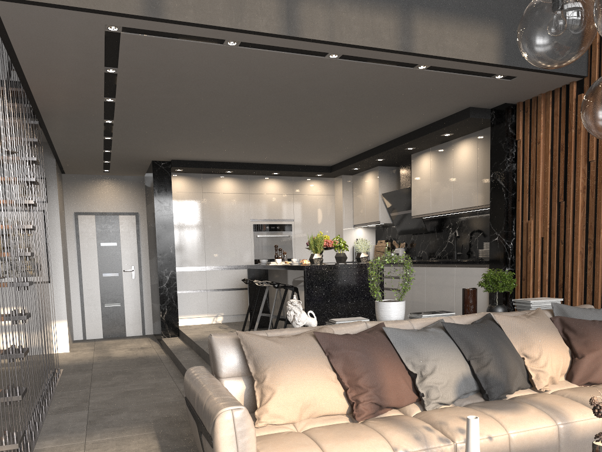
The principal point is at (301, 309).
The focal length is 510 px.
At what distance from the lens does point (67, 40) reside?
3.28 metres

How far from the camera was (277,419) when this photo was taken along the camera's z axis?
2611mm

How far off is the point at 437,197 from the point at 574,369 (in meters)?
3.50

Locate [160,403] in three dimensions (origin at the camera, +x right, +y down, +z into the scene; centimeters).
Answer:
(-123, 82, 449)

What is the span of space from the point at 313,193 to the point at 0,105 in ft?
18.6

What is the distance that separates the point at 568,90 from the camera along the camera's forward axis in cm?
442

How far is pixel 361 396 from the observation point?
270 centimetres

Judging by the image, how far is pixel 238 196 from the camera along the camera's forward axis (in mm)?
8048

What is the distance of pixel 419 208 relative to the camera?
6.68m

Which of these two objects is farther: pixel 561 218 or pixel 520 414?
pixel 561 218

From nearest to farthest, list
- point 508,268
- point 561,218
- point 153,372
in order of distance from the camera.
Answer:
point 561,218 → point 508,268 → point 153,372

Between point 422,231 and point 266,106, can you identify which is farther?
point 422,231

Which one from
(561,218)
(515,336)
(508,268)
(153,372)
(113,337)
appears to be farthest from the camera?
(113,337)

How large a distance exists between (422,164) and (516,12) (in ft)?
8.79

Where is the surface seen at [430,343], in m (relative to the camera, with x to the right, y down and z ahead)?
(0.75, 0.20, 3.00)

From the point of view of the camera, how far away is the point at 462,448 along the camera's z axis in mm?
2458

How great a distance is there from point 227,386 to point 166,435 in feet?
3.65

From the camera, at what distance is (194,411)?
103 inches

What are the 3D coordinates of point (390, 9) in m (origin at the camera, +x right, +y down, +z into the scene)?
(0.61, -2.07, 3.54)

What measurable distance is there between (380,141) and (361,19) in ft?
9.87

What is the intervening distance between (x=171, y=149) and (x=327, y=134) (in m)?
2.05

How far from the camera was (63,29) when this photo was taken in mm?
3121

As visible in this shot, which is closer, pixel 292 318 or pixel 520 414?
pixel 520 414
